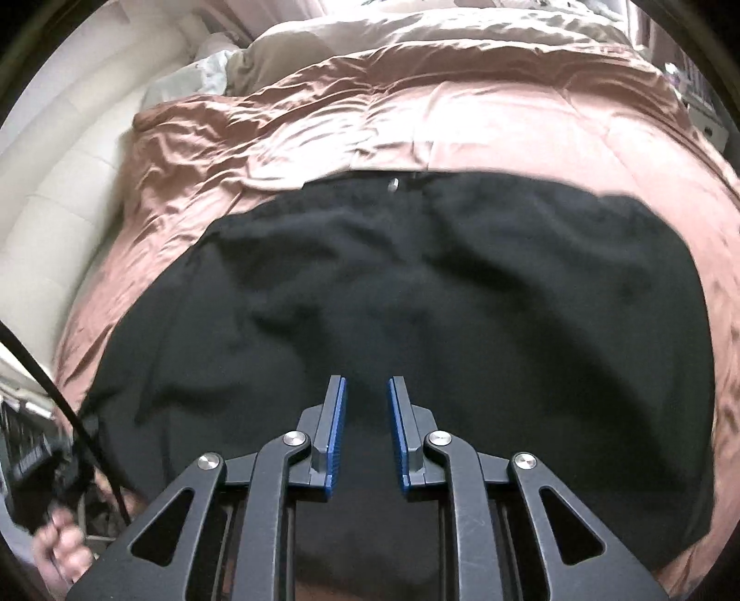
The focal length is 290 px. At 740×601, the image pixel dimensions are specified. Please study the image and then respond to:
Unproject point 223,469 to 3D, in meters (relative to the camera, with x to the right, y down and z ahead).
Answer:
(-0.039, 0.044, 0.062)

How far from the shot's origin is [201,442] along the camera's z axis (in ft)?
0.61

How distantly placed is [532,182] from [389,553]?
328 mm

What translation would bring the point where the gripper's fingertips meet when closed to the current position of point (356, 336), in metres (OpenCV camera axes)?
(-0.008, -0.016, 0.075)

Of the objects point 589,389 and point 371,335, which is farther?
point 371,335

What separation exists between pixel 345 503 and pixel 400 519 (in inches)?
1.38

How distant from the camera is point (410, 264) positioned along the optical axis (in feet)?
0.75

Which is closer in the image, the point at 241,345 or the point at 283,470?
the point at 283,470

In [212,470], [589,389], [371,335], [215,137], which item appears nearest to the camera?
[212,470]

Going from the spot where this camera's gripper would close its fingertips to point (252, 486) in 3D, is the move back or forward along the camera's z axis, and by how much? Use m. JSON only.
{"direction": "back", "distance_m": 0.074}

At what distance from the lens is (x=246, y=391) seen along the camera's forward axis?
0.658 ft

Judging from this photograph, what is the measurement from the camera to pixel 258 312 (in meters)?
0.24

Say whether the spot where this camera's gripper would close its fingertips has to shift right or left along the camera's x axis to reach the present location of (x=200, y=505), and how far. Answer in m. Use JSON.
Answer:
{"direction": "left", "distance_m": 0.040}

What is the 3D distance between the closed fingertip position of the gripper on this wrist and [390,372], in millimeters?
56

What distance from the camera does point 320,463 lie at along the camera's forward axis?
69 millimetres

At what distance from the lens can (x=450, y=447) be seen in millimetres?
71

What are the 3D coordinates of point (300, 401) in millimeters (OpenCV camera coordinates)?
(-46, 65, 190)

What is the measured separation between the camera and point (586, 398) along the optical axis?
0.13m

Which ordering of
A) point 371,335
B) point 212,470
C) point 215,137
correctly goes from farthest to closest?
point 215,137 → point 371,335 → point 212,470

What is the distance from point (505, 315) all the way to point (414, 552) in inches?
6.27

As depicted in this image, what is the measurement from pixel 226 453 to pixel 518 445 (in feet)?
0.65

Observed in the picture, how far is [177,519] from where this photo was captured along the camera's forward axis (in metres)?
0.04

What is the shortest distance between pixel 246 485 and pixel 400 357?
0.14 metres

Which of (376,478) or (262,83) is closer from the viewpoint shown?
(376,478)

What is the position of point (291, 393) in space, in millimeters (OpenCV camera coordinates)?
(-53, 61, 195)

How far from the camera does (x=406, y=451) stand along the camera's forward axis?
0.07m

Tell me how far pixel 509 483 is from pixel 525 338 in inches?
4.91
